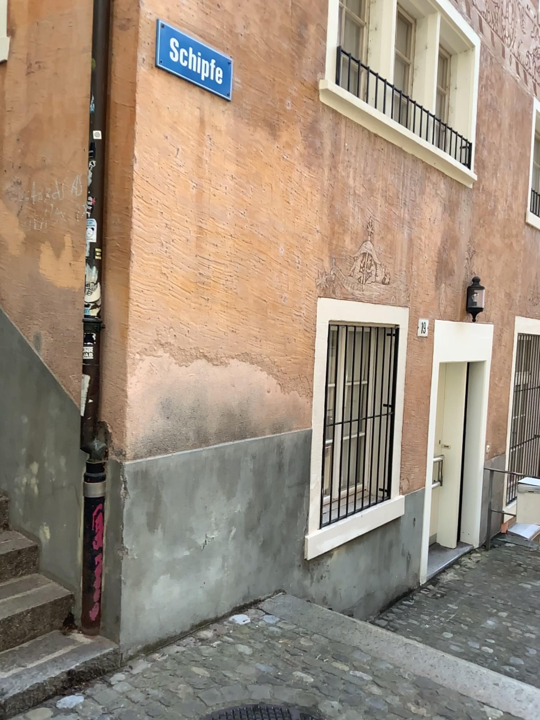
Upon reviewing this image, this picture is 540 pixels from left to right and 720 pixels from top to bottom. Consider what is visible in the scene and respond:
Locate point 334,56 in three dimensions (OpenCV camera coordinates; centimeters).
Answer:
(41, -193, 386)

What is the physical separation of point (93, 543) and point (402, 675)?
159cm

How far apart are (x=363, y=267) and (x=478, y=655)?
2.93m

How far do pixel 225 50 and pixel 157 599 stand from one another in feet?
9.15

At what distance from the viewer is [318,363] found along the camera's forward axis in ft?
13.1

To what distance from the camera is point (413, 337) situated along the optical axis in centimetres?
499

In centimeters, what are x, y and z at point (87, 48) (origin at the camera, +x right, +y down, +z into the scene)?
(-90, -152, 294)

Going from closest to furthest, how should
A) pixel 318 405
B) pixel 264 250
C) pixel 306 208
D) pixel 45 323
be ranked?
1. pixel 45 323
2. pixel 264 250
3. pixel 306 208
4. pixel 318 405

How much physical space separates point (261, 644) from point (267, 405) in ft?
4.25

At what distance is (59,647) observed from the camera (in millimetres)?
2744

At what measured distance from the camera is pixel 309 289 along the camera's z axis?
3.88 m

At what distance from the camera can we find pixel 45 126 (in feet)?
10.2

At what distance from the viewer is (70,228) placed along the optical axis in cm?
297

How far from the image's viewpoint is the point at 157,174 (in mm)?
2785

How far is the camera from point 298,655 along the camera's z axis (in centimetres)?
296

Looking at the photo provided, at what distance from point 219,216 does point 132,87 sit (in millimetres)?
749

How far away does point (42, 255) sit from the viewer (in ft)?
10.2

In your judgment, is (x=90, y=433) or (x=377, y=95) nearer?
(x=90, y=433)

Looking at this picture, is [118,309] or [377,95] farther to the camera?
[377,95]

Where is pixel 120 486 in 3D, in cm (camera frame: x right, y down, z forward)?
(-71, 61, 283)

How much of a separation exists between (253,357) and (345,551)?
73.9 inches

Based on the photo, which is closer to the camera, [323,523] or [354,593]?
[323,523]

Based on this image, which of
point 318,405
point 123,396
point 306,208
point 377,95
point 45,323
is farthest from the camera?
point 377,95
